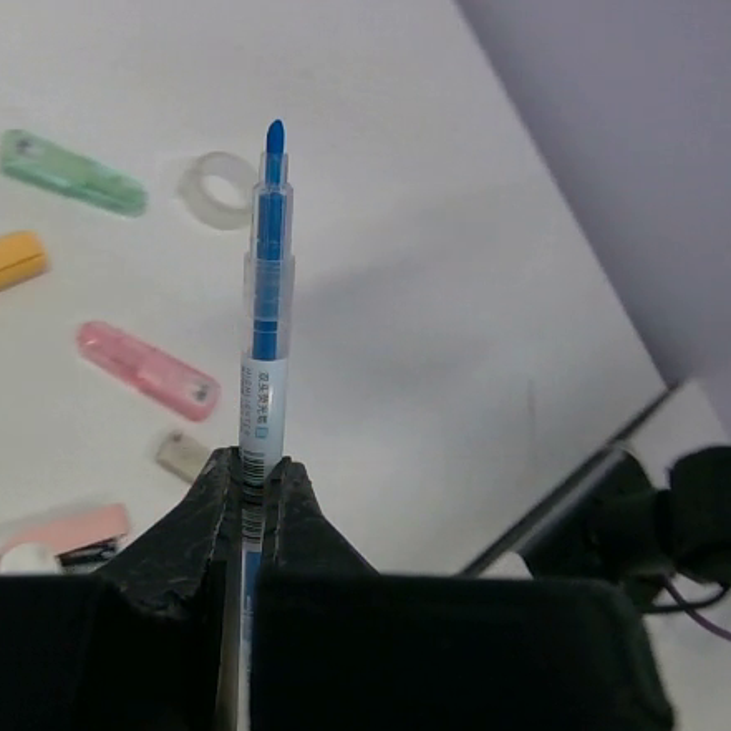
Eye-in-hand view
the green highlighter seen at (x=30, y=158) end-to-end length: 3 in.
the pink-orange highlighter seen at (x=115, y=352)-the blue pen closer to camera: The blue pen.
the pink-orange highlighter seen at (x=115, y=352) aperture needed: 1 in.
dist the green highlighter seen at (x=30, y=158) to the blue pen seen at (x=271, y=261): 12 in.
